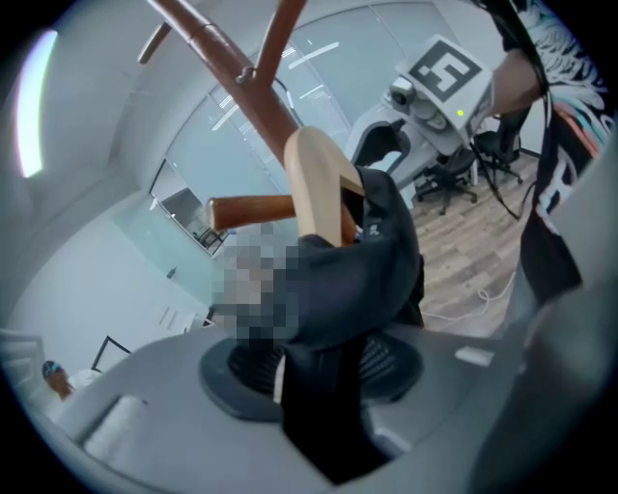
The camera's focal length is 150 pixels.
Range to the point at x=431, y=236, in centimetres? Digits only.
112.2

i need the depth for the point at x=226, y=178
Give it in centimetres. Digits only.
173.8

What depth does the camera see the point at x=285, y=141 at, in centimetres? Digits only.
10.6

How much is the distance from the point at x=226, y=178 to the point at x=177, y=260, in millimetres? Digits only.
1645

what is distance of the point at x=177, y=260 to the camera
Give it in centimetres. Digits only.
195.8

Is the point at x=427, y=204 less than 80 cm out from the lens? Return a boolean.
false

